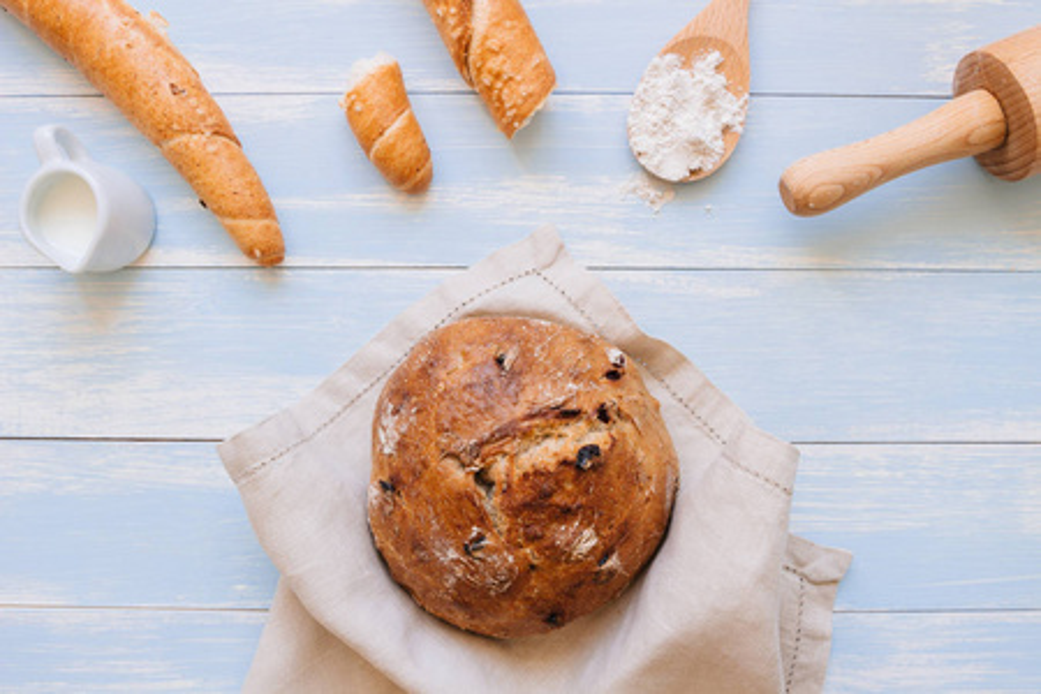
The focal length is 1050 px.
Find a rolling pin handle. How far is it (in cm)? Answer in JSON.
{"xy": [894, 153], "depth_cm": 55.4}
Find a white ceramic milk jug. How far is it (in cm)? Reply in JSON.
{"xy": [84, 209], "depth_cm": 56.2}
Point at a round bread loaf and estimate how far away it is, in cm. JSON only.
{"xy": [517, 475], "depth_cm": 49.4}
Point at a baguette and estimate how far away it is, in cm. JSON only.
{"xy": [387, 123], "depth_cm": 56.5}
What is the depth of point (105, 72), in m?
0.565
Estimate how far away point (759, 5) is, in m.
0.596
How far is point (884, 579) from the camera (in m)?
0.589
